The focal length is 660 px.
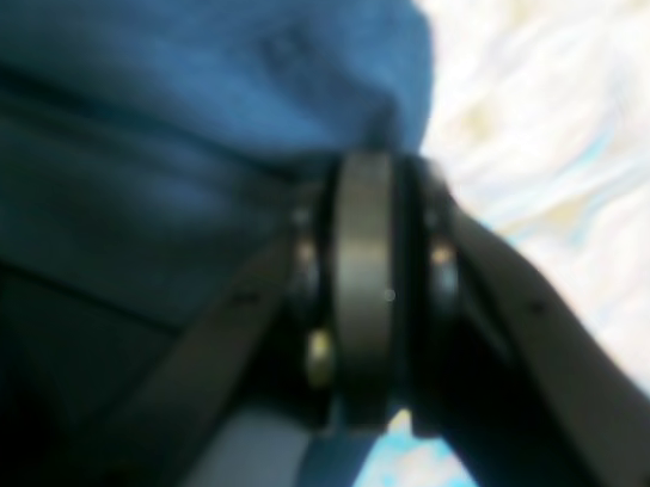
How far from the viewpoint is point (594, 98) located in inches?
8.26

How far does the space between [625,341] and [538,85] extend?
0.290 feet

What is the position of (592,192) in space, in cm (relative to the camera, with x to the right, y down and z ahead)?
(8.8, -1.7, 20.7)

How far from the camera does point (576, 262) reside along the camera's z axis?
205 millimetres

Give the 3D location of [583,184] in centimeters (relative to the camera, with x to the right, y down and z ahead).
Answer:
(8.5, -1.9, 20.7)

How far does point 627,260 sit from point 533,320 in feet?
0.494

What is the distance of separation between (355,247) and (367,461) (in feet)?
0.374

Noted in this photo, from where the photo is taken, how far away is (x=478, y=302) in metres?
0.084

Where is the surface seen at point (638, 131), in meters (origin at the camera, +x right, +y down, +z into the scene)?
(0.106, -0.038, 0.211)

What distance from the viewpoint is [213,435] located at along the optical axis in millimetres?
62

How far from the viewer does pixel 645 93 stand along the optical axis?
8.36 inches

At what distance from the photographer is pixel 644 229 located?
0.209 metres

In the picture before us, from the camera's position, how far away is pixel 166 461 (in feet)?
0.191

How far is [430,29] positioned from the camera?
203 mm

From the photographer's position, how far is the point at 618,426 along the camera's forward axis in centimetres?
6.0

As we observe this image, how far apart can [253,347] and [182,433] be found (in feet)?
0.052
